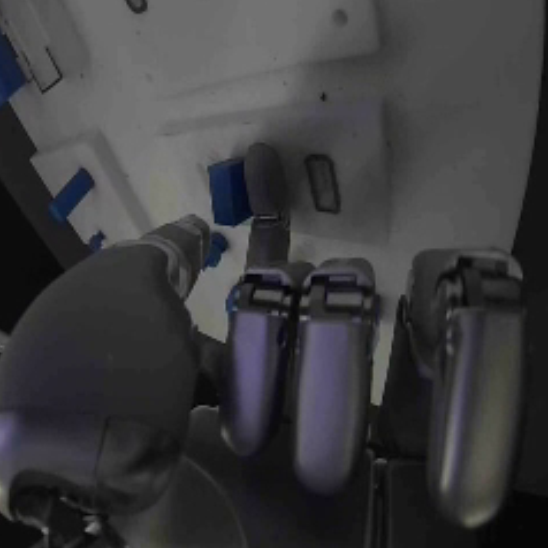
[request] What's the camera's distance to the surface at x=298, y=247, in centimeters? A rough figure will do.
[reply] 17 centimeters
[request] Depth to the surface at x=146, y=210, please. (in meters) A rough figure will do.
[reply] 0.22 meters
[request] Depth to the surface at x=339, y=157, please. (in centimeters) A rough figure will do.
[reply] 11 centimeters
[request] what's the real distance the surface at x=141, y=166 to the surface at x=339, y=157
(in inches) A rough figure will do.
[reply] 5 inches
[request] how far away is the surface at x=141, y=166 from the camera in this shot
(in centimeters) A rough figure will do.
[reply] 19 centimeters
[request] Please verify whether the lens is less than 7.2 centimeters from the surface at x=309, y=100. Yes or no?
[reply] No
